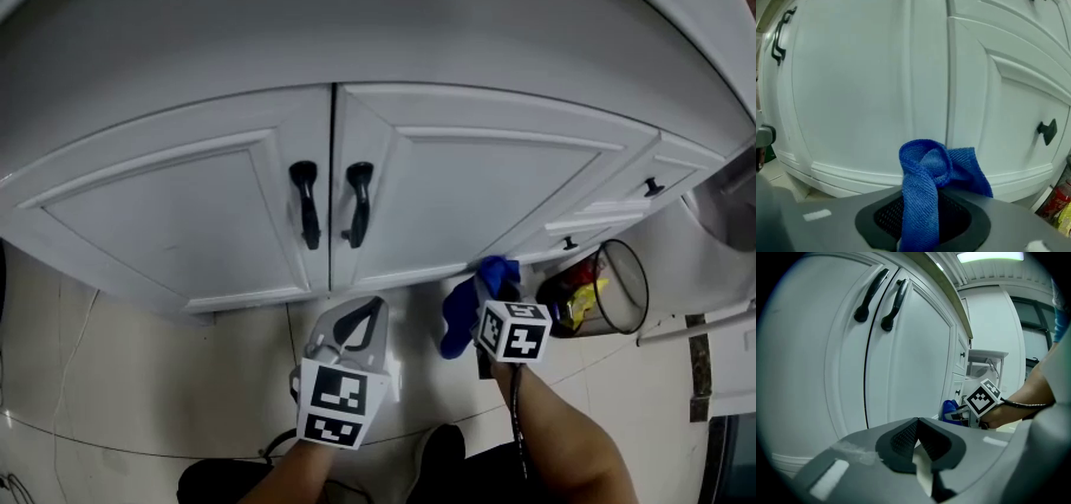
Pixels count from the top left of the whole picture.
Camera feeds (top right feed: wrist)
Q1. The blue cloth located at (927, 168): more than 4.5 cm from the lens or not? Yes or no?
A1. yes

Q2. What's the z-distance of the point at (841, 123) from the camera? Use cm.
A2. 11.1

Q3. How far does the point at (887, 64) sit from the blue cloth located at (927, 168)? Use cm.
A3. 10.4

Q4. What depth does the camera see the point at (902, 75) at? Use cm.
A4. 8.5

Q5. Can you estimate how far the point at (964, 86) is from the point at (902, 75)? Use cm.
A5. 5.6

Q6. depth from camera for the point at (954, 105)
Use cm.
A6. 8.3

